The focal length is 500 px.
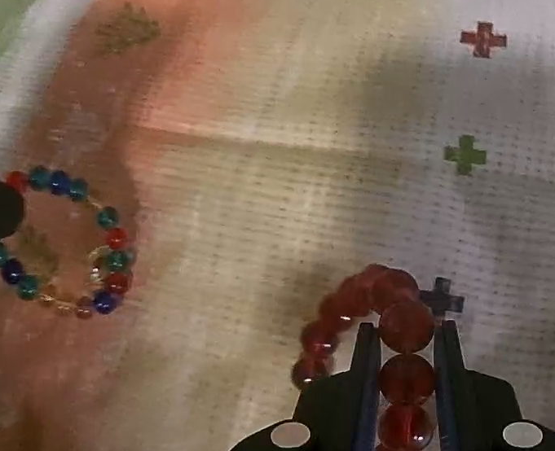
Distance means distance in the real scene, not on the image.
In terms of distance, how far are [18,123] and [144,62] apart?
0.09 metres

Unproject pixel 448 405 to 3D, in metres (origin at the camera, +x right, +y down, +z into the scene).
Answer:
(0.031, 0.034, 0.086)

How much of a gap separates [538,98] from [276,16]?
131mm

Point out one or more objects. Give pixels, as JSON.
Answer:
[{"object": "red bead bracelet", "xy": [404, 383]}]

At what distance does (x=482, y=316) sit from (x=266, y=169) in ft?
0.33

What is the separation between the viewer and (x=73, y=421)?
192 millimetres

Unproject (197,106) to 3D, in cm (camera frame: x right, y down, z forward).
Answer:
(-3.9, -5.4, 22.8)

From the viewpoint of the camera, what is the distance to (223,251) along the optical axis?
0.647 feet

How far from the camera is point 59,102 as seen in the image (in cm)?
26.0

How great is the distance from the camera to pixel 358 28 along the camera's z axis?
215 millimetres

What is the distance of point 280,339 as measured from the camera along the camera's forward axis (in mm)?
177

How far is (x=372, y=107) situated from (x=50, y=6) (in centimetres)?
25.4

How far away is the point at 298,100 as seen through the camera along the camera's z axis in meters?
0.21

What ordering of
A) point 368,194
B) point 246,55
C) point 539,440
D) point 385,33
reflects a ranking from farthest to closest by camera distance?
point 246,55, point 385,33, point 368,194, point 539,440

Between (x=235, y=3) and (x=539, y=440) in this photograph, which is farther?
(x=235, y=3)

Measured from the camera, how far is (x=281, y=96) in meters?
0.21

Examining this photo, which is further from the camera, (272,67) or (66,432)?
(272,67)

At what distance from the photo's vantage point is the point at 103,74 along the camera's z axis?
25.6cm
